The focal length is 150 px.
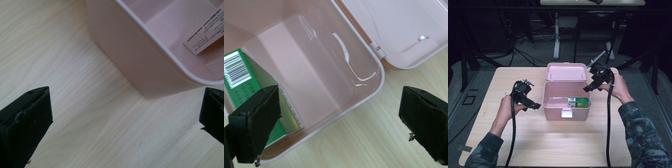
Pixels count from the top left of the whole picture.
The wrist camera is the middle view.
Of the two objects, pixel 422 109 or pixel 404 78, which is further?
pixel 404 78

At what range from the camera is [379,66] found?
157 millimetres

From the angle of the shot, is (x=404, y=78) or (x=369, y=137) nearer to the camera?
(x=369, y=137)

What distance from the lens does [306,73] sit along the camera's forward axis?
11.03 inches

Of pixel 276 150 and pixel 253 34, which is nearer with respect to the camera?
pixel 276 150

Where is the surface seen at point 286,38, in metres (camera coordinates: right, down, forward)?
(-0.098, -0.088, 0.291)

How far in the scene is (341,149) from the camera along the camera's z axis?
260 millimetres

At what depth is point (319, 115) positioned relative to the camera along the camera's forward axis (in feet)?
0.875

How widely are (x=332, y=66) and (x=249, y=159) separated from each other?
233mm

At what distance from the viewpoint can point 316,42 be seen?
0.293 metres

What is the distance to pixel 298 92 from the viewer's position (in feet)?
0.893

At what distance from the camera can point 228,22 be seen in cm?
22.5

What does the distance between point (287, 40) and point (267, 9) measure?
62 millimetres

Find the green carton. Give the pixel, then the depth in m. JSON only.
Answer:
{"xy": [236, 78], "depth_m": 0.131}

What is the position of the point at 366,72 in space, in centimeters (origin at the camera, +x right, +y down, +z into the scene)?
(3.8, -1.4, 19.3)

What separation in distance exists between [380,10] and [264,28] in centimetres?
21.2

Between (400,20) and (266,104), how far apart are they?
0.687 feet

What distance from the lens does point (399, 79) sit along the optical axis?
291mm
